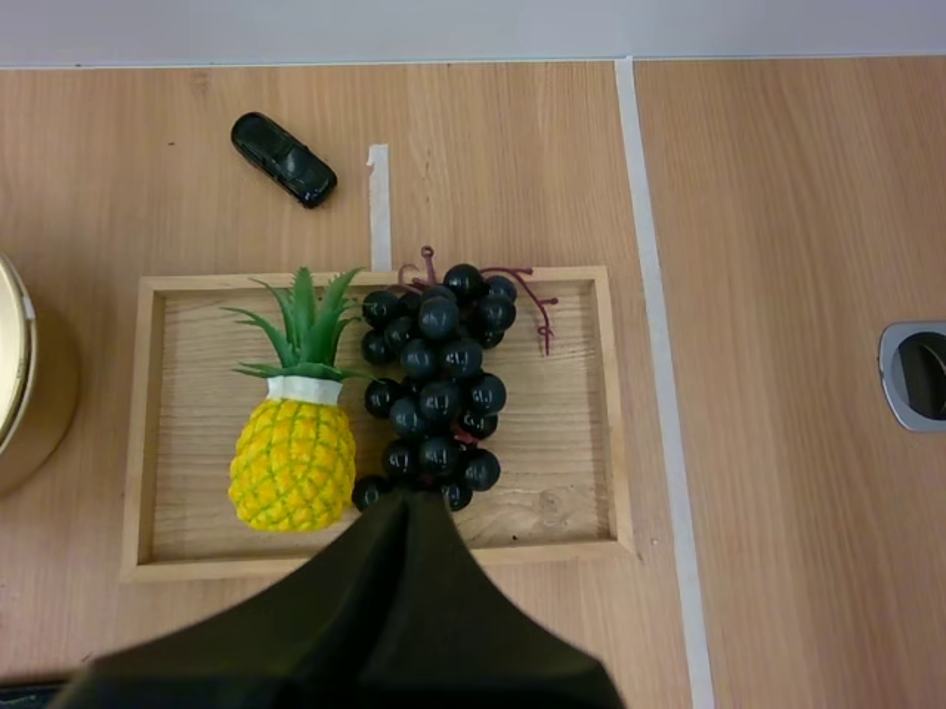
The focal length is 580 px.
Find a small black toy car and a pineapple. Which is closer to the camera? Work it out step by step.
Small black toy car: pixel (257, 136), depth ≈ 33.5 cm
Pineapple: pixel (293, 464), depth ≈ 25.9 cm
Depths: 25.9 < 33.5
Answer: pineapple
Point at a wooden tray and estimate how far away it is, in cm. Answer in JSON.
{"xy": [559, 502], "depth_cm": 31.8}
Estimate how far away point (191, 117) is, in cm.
35.8
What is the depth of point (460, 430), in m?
0.277
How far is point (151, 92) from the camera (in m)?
0.360
